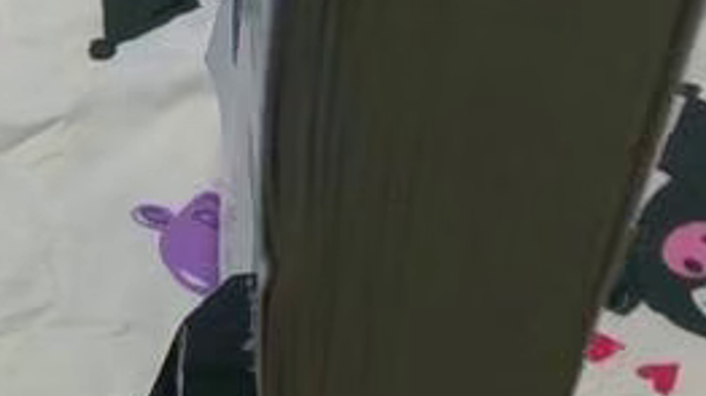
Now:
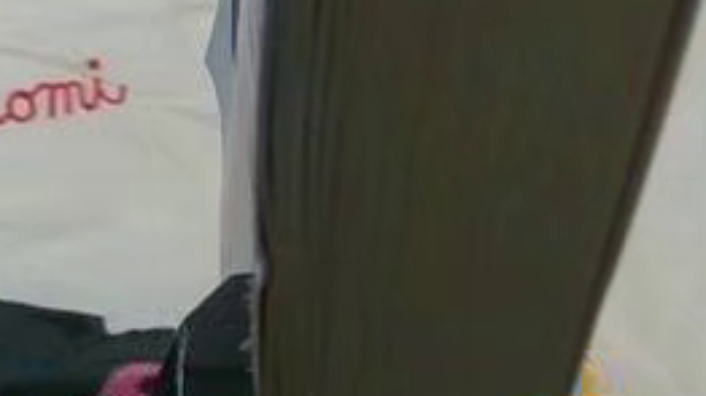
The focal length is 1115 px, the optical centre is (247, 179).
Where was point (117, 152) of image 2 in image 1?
out of view
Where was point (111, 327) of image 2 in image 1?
out of view
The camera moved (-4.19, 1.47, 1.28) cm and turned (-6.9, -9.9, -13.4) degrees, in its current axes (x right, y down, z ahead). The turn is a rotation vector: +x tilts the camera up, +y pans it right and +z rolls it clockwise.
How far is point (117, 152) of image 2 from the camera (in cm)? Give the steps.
In image 1: out of view, so can't triangulate
Depth by eye ≈ 54.8 cm
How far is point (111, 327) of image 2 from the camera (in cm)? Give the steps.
In image 1: out of view, so can't triangulate
Depth by eye ≈ 47.8 cm
